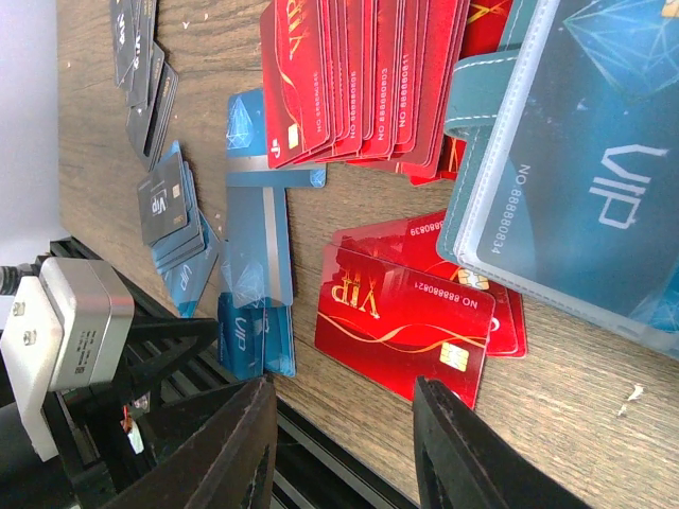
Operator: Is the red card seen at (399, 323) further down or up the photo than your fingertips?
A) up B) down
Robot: A)
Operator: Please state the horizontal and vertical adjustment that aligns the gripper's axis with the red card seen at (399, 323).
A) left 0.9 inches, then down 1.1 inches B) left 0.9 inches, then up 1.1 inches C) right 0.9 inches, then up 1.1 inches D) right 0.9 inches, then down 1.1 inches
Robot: D)
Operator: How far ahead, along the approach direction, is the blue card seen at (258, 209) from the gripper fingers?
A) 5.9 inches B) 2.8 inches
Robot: A)
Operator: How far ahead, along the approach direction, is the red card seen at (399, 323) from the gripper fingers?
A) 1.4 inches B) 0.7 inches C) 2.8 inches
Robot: C)
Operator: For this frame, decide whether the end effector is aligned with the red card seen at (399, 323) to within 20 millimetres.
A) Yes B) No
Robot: B)
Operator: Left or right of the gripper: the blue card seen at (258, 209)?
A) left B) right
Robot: A)
